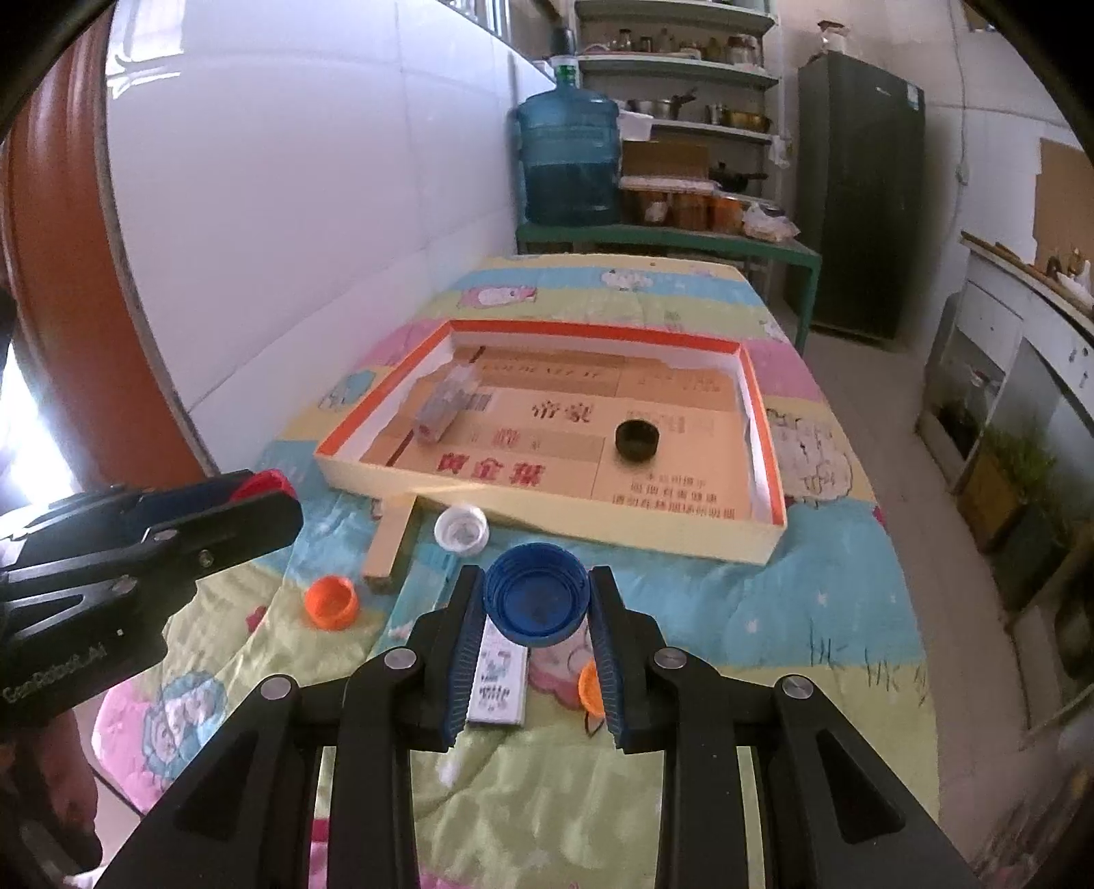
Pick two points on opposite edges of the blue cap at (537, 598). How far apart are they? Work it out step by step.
Actual size ≈ 3.1 cm
Endpoints: (537, 542), (537, 648)
Apparent size = 648 − 542 = 106 px
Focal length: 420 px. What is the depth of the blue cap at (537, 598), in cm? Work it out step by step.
Distance = focal length × actual size / apparent size = 420 × 3.1 / 106 = 12.3 cm
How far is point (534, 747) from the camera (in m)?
0.154
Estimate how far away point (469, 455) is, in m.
0.298
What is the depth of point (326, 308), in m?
0.391
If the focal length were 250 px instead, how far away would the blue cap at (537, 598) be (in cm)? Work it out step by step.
Distance = focal length × actual size / apparent size = 250 × 3.1 / 106 = 7.3 cm
